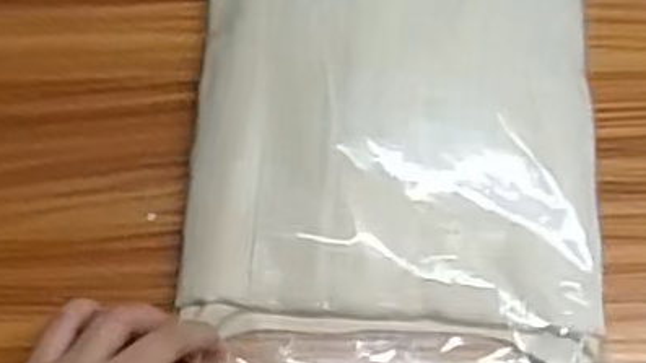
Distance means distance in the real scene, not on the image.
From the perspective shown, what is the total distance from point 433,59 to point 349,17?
0.049m

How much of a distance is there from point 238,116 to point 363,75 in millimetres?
67

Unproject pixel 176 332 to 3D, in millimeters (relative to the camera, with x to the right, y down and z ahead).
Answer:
(-67, 70, 462)

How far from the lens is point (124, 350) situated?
44.9 cm

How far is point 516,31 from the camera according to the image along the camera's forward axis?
1.768 feet

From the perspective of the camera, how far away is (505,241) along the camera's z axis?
1.671 feet

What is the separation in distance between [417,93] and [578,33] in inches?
4.18

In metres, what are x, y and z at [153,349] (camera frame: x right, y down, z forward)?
(-0.076, 0.076, 0.453)

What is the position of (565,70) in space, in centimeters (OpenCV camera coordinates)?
(13.0, -5.9, 54.5)

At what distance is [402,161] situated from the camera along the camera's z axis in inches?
20.06

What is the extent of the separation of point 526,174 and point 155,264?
0.651 ft

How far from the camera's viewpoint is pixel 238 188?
0.511 meters

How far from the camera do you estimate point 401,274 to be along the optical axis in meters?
0.496

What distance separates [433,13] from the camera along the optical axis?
0.531 meters

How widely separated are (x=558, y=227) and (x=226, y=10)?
0.209m

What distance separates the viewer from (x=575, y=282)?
0.507 meters

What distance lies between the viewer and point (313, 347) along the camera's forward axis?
0.508 meters
